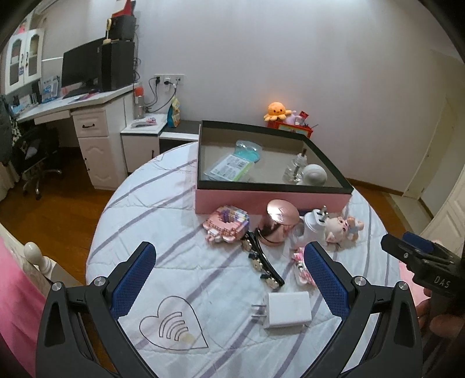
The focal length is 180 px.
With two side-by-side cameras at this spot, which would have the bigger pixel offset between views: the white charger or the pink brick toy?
the white charger

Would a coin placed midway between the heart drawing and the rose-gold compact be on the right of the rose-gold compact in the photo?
no

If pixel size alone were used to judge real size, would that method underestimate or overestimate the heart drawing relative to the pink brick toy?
overestimate

